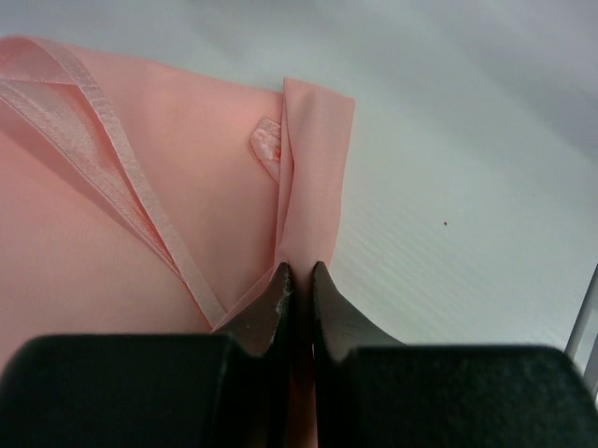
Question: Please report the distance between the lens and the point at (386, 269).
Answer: Approximately 0.184 m.

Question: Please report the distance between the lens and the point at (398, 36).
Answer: Approximately 0.240 m.

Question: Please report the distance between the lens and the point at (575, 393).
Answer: Approximately 0.031 m.

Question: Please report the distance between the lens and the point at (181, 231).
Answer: Approximately 0.163 m.

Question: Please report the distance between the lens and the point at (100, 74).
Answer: Approximately 0.173 m.

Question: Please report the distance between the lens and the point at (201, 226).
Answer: Approximately 0.166 m.

